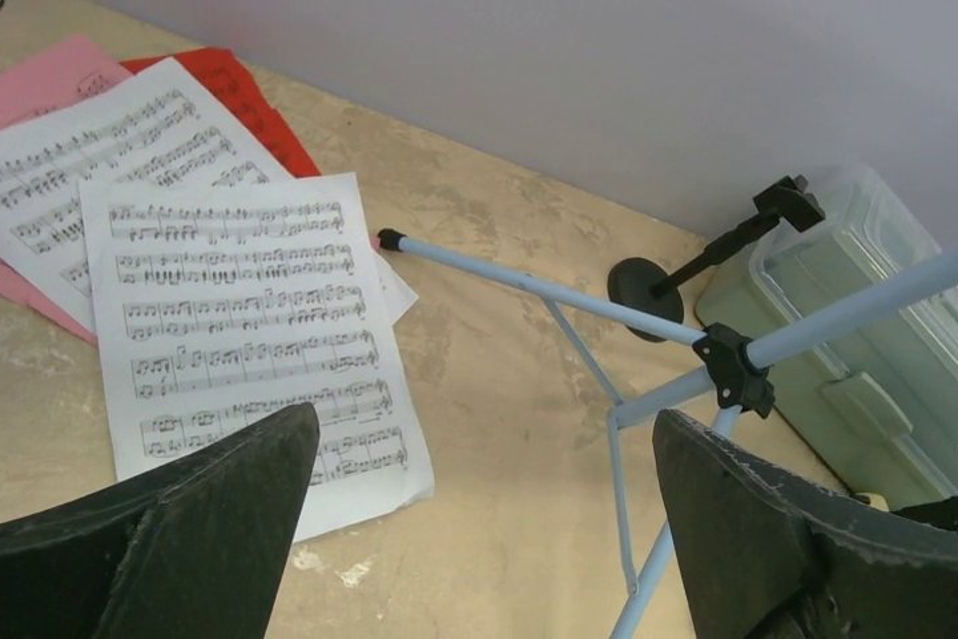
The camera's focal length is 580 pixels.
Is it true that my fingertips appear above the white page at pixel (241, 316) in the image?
No.
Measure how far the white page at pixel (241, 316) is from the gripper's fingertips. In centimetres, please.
35.9 cm.
